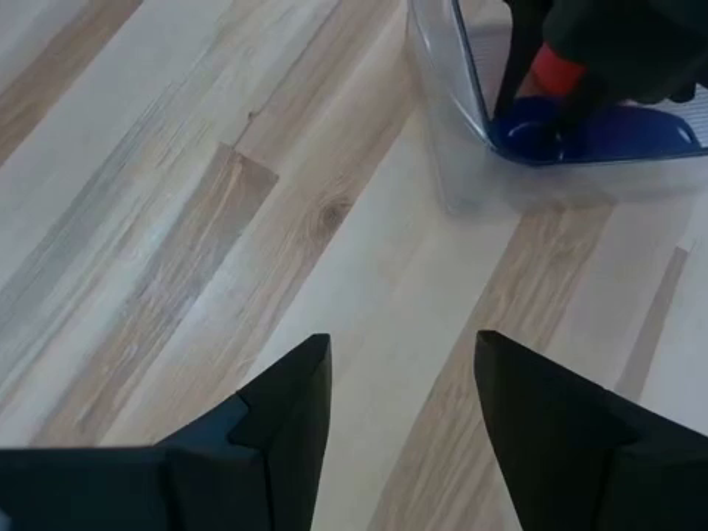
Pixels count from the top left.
(1) How far away does the small dark blue cup at 590,133 sit from the point where this was shot?
Solution: 28 centimetres
(2) Depth estimate for the surface at 549,257, please.
Solution: 27 centimetres
(3) Estimate depth: the surface at 221,328.
Solution: 25 centimetres
(4) I'm trying to tell which is farther from the camera, the surface at 224,459 or the surface at 67,356.
Solution: the surface at 67,356
(5) How far away does the surface at 314,314 sit from the point where this was shot?
Solution: 26 centimetres
